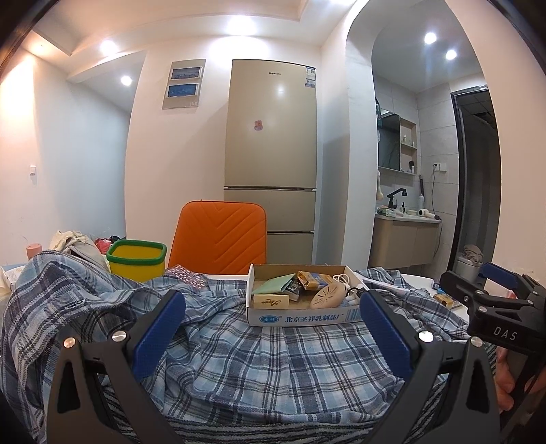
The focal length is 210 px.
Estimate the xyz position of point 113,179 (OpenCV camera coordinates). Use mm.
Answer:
(-2605, -836, 2607)

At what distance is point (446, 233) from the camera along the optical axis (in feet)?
5.046

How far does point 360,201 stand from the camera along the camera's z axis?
1330 millimetres

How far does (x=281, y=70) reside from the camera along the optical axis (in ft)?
3.303

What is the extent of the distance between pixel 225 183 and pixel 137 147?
103.9cm

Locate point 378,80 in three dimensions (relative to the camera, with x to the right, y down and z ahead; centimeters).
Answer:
(112.0, -160.3, 159.8)

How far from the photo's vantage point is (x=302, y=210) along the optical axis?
3.927ft

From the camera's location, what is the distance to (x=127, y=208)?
4.869 ft

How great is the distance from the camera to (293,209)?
3.895 ft

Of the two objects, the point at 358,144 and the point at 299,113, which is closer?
the point at 299,113

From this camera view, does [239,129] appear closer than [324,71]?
Yes

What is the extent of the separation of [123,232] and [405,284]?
386.1 centimetres

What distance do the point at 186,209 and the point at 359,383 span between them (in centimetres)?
76.0

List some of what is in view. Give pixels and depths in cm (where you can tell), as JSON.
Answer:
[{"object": "fridge", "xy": [270, 164], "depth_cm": 111.5}, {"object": "blue plaid shirt", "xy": [259, 369], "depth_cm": 23.4}, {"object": "orange chair", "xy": [218, 235], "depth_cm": 73.1}, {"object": "striped grey cloth", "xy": [273, 432]}]

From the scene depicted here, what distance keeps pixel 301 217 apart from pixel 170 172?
1101 mm

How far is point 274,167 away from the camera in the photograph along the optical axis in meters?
1.122

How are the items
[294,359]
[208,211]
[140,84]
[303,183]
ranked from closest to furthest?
[294,359], [208,211], [303,183], [140,84]

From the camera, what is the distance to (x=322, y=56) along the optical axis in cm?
144.9
